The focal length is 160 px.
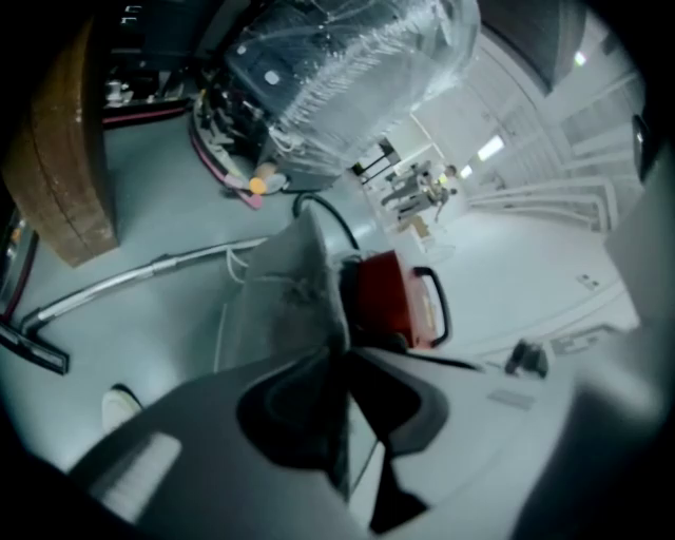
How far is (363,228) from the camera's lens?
51.55 inches

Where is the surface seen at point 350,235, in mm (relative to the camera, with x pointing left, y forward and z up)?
(-83, 1047, 231)

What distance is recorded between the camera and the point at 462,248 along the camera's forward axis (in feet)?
7.46

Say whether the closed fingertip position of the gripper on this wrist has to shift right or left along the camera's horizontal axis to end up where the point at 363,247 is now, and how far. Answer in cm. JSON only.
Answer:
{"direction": "right", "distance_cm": 17.8}

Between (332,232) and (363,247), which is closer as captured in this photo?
(332,232)

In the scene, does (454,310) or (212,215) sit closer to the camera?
(212,215)

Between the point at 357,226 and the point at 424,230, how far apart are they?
2.85 meters

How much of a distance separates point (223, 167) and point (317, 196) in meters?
0.56

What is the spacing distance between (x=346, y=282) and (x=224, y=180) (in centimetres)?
52.2

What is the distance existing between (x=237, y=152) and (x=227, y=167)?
205 millimetres

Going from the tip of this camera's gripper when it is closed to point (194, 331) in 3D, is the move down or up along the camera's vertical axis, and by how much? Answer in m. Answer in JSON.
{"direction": "down", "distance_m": 0.099}

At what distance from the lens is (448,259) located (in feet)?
7.33

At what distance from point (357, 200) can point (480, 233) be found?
260.6 centimetres

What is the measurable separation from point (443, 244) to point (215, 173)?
10.573 ft

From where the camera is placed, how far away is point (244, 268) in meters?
0.44

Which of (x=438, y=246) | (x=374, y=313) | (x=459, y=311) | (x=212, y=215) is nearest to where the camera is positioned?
(x=374, y=313)

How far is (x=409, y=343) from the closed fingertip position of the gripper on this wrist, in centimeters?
8.2

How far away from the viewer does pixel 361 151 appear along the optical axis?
2.284ft

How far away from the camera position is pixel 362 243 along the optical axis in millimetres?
1178

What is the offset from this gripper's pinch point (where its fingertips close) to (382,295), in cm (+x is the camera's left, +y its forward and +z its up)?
(-4.4, 7.3, 2.3)

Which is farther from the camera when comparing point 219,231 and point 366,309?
point 219,231

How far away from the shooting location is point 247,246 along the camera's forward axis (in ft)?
1.54

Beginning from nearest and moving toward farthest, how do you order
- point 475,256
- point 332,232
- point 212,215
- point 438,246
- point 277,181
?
point 212,215 → point 277,181 → point 332,232 → point 475,256 → point 438,246

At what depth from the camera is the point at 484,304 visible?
1.00m

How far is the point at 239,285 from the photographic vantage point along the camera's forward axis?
42.2 cm

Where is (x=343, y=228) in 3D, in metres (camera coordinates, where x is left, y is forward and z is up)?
(-0.033, 1.034, 0.278)

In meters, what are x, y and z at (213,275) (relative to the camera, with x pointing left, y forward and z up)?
(0.349, 0.378, -0.016)
